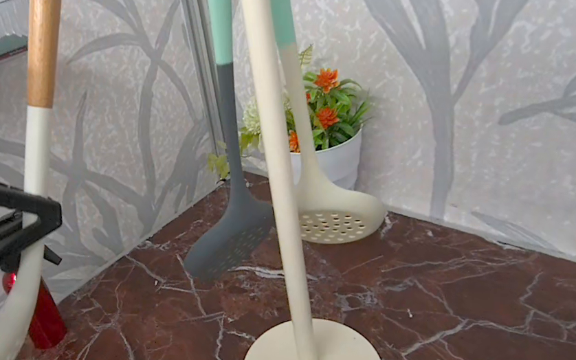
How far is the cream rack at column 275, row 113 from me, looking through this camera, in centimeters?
35.2 centimeters
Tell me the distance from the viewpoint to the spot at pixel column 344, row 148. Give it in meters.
0.649 meters
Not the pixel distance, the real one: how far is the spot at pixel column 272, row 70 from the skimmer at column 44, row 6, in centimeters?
15.2 centimeters
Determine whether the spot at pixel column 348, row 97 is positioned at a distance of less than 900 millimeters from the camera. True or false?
True
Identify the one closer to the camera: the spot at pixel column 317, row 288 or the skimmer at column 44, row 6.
The skimmer at column 44, row 6
